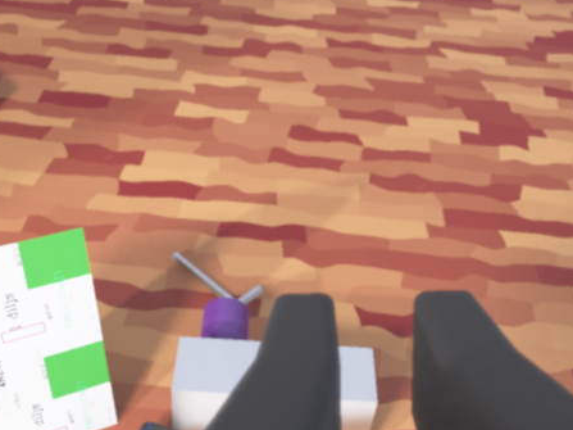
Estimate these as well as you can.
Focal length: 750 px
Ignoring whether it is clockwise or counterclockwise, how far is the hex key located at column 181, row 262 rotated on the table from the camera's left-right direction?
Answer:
44°
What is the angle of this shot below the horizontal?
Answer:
41°
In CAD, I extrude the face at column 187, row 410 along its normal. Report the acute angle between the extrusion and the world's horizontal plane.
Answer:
0°
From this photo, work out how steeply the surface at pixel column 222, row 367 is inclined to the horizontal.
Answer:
0°
